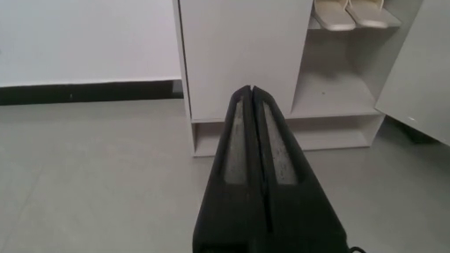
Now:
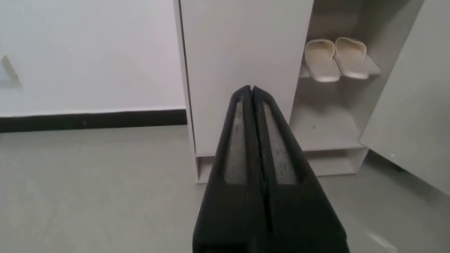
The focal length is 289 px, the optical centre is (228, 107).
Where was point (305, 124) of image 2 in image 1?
[313, 90]
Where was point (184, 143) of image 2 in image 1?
[181, 117]
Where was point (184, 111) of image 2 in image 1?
[180, 82]
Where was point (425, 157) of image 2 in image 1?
out of view
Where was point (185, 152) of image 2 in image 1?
[181, 126]
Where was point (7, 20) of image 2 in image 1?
out of view
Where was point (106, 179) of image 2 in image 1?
[92, 153]
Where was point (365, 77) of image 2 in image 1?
[385, 26]
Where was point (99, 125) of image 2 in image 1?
[87, 98]
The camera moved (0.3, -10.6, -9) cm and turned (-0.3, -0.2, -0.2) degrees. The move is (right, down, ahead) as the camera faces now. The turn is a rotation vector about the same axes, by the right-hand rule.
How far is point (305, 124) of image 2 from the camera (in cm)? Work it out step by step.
Same point in image 1: (313, 90)
Lens distortion: small
Without the rotation = (313, 90) rotated by (0.3, 0.2, 0.2) degrees = (314, 89)
Shift in y = 89 - 124 = -35 px
Pixels from centre = 89 - 107 = -18 px
Depth = (focal length * move down - pixels from centre * move ahead) / shift = (289 * (-10.6) - (-18) * (-9)) / (-35) = (-3063.4 - 162) / (-35) = -3225.4 / (-35) = 92.2 cm
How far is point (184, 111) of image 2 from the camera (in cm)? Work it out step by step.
Same point in image 1: (180, 82)
Lens distortion: small
Without the rotation = (180, 82) rotated by (0.3, 0.2, 0.2) degrees = (181, 80)
Shift in y = 80 - 111 = -31 px
Pixels from centre = 80 - 107 = -27 px
Depth = (focal length * move down - pixels from centre * move ahead) / shift = (289 * (-10.6) - (-27) * (-9)) / (-31) = (-3063.4 - 243) / (-31) = -3306.4 / (-31) = 106.7 cm
